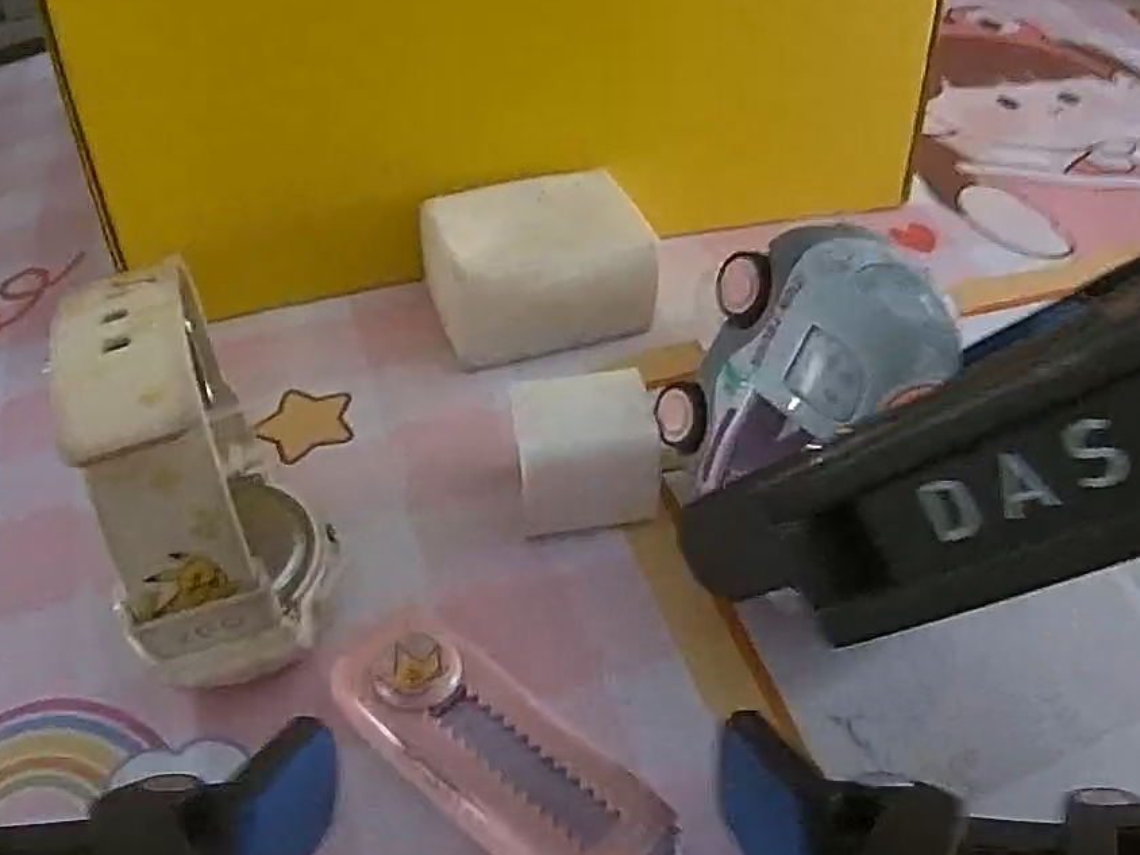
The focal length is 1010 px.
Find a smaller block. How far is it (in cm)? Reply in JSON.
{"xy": [581, 450], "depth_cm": 19.8}
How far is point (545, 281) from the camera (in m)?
0.24
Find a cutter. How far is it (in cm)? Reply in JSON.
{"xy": [516, 782], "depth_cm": 16.1}
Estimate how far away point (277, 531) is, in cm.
19.7
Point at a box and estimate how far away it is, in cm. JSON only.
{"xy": [505, 33], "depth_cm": 23.0}
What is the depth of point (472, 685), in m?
0.17
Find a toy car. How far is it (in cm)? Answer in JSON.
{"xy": [827, 343], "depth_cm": 16.9}
